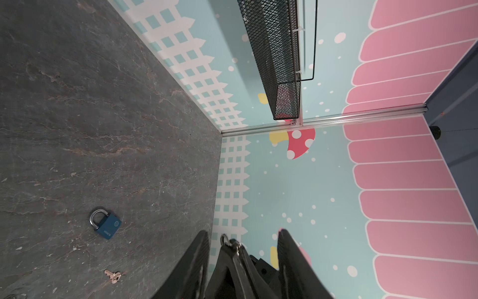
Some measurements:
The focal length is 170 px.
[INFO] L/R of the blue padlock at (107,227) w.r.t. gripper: left
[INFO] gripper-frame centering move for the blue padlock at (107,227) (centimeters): left 27.6; down 21.0
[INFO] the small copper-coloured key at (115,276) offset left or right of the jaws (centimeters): left 27.4
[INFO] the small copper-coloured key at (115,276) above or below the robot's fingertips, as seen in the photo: below
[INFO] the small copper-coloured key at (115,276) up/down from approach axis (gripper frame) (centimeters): down 31.5
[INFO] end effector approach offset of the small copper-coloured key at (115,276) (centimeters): 14.6
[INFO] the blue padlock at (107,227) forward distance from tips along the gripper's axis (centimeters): 17.7
